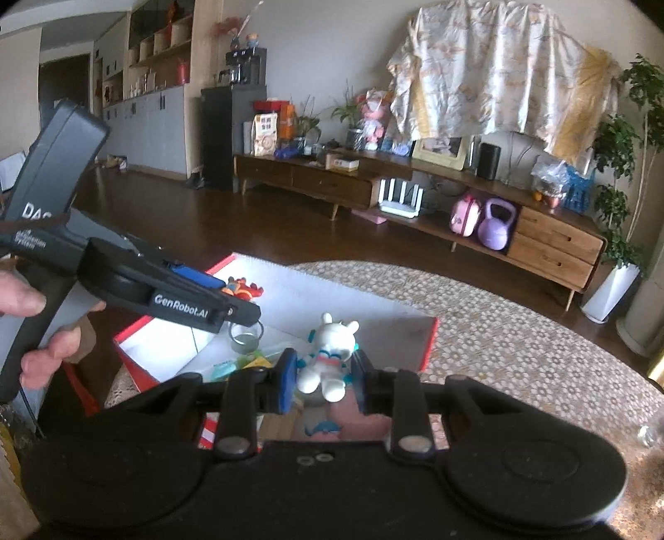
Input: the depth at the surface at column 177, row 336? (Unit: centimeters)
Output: 34.4 cm
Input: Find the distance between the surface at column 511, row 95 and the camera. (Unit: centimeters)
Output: 118.3 cm
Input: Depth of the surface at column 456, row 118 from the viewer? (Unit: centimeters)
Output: 145.1 cm
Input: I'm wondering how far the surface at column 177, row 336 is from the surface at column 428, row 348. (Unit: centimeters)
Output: 28.3 cm
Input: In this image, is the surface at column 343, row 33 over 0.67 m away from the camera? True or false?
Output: True
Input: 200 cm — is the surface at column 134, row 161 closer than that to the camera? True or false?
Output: False
